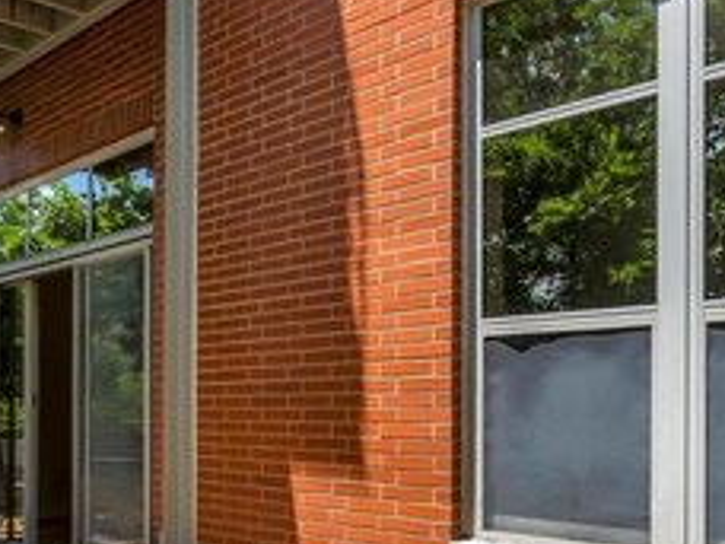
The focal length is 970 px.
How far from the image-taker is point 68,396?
8906mm

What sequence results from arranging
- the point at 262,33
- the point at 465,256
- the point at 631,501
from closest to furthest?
1. the point at 631,501
2. the point at 465,256
3. the point at 262,33

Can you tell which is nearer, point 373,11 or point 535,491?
point 535,491

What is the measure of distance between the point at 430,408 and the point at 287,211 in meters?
1.55

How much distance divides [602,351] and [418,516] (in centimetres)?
126

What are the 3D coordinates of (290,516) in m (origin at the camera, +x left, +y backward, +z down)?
(0.42, -5.45, 1.41)

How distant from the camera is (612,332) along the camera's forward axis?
4248mm

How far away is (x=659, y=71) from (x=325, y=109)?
1.91m

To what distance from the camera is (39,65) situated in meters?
8.10

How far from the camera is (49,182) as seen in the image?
26.3 ft

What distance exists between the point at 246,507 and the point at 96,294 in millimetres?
2442

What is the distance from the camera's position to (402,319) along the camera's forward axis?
16.2 ft

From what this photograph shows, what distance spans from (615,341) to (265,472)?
92.2 inches

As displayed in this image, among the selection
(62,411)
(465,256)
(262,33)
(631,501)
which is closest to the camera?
(631,501)

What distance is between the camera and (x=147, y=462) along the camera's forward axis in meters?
6.51

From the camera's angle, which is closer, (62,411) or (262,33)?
(262,33)

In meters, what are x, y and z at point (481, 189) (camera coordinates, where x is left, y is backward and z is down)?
(-0.57, -4.86, -0.38)

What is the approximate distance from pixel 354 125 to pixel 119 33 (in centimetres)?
273

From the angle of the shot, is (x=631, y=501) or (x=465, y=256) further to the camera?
(x=465, y=256)

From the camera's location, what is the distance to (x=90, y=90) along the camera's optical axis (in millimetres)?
7457

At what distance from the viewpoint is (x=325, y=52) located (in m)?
5.54

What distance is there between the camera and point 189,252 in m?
6.32

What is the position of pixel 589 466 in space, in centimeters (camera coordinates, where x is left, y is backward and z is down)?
(-99, -426, 86)
